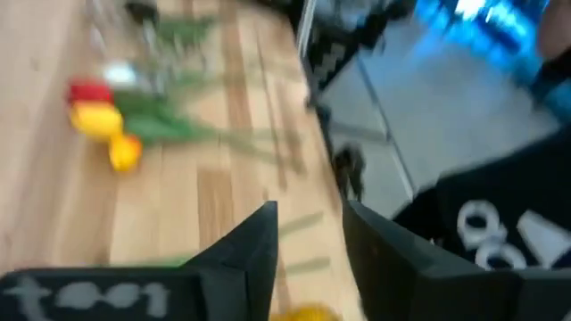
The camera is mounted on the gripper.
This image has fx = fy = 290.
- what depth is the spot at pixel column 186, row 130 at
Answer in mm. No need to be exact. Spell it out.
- three hundred seventy-eight millimetres
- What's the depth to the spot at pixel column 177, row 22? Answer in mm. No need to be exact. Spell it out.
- four hundred seventy-seven millimetres
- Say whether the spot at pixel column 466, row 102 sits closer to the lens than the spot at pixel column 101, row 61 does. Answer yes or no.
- no
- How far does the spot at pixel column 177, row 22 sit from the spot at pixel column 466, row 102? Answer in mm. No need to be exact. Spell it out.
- three thousand seven hundred thirty-seven millimetres
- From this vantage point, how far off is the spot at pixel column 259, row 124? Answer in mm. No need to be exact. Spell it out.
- four hundred seventy-seven millimetres
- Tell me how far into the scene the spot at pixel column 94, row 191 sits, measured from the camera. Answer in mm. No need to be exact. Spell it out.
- three hundred four millimetres
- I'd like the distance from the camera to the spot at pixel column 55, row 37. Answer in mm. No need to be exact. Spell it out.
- three hundred seventy-five millimetres
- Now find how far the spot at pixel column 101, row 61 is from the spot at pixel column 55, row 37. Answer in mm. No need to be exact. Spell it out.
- sixty millimetres
